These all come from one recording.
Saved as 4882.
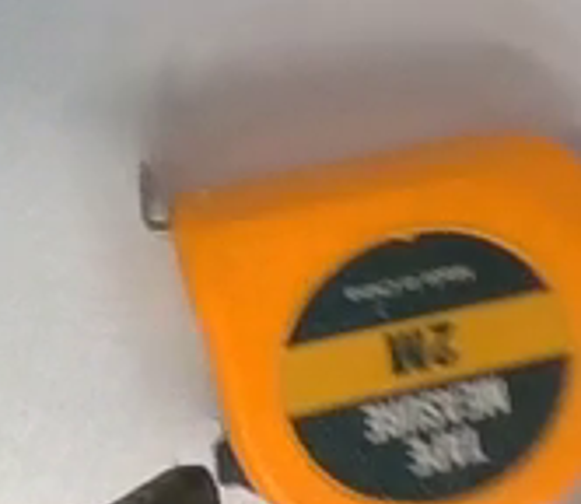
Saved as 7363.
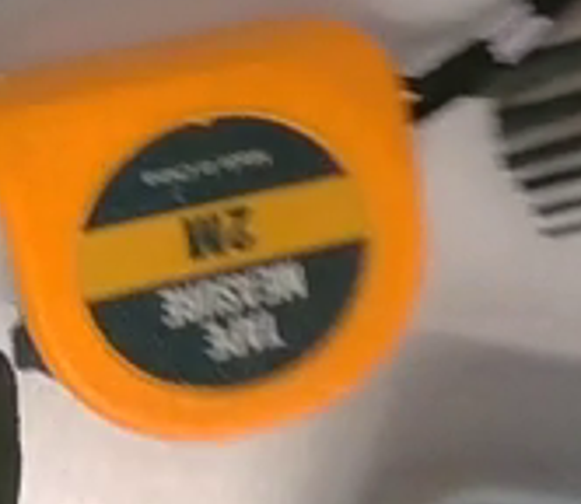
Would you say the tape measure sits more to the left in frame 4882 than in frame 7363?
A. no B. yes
A
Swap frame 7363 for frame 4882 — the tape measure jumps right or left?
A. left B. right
B
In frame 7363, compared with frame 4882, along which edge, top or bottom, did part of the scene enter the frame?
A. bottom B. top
A
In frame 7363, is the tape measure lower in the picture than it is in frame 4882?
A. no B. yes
A
